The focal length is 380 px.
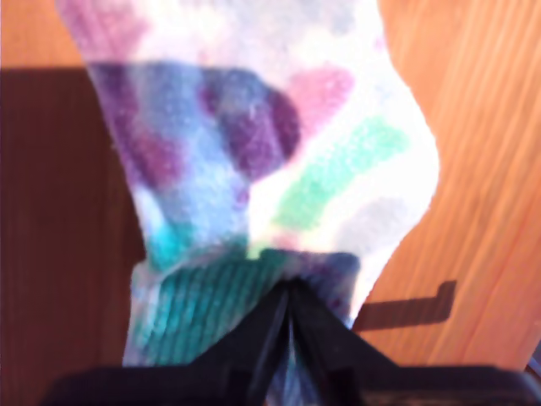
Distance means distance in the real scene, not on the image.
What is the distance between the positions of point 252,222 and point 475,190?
79mm

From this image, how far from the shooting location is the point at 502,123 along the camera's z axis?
0.408 feet

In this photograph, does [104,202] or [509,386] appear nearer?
[509,386]

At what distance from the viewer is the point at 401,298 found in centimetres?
14.5

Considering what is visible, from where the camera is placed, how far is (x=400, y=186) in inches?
4.77

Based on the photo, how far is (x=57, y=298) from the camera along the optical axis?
0.120m

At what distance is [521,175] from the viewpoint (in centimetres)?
13.4

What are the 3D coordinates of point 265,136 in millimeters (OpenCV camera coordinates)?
(-4, -20, 105)

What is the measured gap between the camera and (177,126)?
0.099 meters

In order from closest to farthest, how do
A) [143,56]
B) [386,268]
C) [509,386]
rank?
[509,386] < [143,56] < [386,268]

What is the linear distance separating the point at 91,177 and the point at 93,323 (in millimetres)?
51

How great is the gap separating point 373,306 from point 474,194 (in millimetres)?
54

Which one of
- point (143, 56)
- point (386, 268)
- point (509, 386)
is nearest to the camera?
point (509, 386)

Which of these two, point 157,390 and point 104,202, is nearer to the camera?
point 157,390

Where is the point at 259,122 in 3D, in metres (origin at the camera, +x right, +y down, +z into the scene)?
(-0.006, -0.024, 0.103)

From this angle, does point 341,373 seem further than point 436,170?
No

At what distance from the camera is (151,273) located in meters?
0.111

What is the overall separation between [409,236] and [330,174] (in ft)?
0.136

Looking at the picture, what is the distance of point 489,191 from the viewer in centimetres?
13.4

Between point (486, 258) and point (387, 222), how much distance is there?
0.050 m

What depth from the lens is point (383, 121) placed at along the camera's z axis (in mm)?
114

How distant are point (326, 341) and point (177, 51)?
0.078 meters

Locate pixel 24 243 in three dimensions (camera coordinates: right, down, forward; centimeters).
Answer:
(-7.3, 0.9, 11.1)
